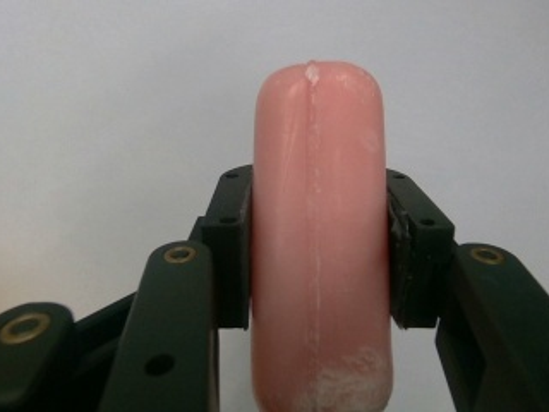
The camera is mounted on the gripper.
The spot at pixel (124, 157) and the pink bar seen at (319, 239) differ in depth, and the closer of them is the pink bar seen at (319, 239).
